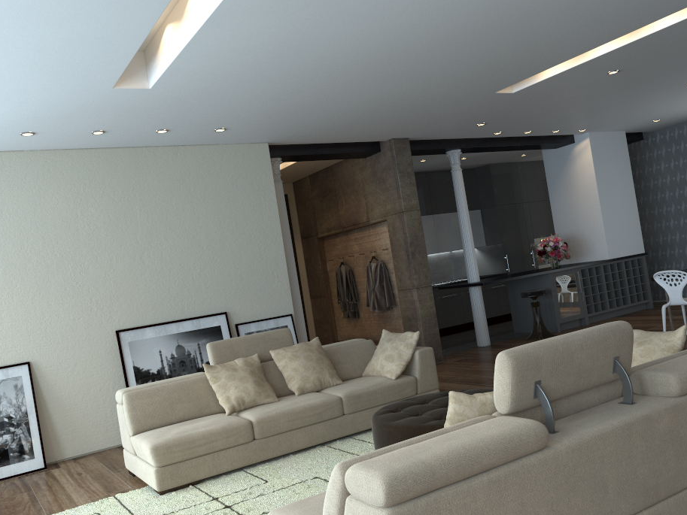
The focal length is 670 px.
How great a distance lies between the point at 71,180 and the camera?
21.7 feet

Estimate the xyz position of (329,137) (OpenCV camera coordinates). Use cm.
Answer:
(-17, -144, 799)

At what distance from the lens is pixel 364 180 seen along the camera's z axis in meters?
9.34

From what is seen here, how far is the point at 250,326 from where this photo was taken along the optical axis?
291 inches

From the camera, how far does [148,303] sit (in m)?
6.88

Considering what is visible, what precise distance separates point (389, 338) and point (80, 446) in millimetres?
3157

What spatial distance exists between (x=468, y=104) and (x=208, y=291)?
352cm

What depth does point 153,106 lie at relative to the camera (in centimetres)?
565

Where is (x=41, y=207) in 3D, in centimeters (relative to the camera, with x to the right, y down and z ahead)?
(-293, -49, 645)

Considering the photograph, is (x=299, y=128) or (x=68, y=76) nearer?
(x=68, y=76)

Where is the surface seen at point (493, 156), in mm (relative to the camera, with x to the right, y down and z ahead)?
(2642, -1779, 11805)

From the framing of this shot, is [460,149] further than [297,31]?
Yes

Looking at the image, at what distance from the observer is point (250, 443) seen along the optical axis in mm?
4972

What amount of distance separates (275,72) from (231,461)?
2.99 metres

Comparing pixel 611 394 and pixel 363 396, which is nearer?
pixel 611 394

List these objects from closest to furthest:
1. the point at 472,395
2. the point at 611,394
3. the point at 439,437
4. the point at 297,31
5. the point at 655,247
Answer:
the point at 439,437 < the point at 472,395 < the point at 611,394 < the point at 297,31 < the point at 655,247

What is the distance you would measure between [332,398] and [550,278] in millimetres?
5652

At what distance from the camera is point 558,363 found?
9.07 ft

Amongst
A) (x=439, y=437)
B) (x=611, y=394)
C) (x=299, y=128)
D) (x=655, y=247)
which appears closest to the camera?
(x=439, y=437)

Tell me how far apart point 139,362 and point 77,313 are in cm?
77

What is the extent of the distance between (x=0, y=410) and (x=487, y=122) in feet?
21.0

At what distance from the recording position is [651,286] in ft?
39.6

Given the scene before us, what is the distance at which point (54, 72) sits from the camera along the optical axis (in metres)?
4.52
